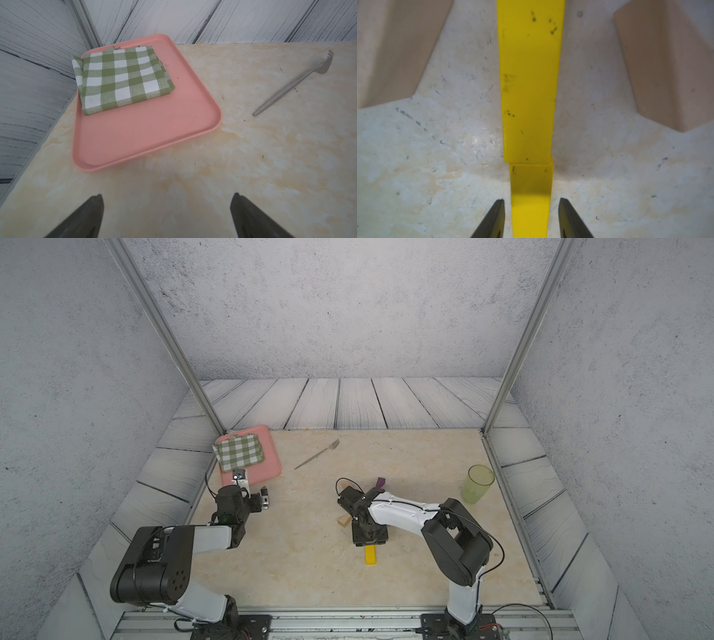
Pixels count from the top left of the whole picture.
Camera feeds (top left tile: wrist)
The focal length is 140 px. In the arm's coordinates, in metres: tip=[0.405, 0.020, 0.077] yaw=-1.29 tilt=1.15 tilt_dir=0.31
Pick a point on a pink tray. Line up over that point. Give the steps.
Pink tray: pixel (142, 136)
Spot straight below the gripper: (165, 212)
Gap right in the image ≈ -0.031 m
Gap up in the image ≈ 0.088 m
Image right, in the arm's axes = (cos(yaw), sin(yaw)) = (cos(-1.29), sin(-1.29)) = (0.277, -0.961)
Image up, in the arm's axes = (-sin(yaw), cos(yaw)) = (0.961, 0.277)
Move = gap right × image right + gap up × image up = -0.031 × (0.277, -0.961) + 0.088 × (0.961, 0.277) = (0.076, 0.054) m
Target = tip + move = (0.405, 0.020) + (0.076, 0.054) = (0.481, 0.074) m
Distance to move = √(0.076² + 0.054²) = 0.093 m
Lined up before the move (within 0.02 m)? 0.093 ≥ 0.02, so no
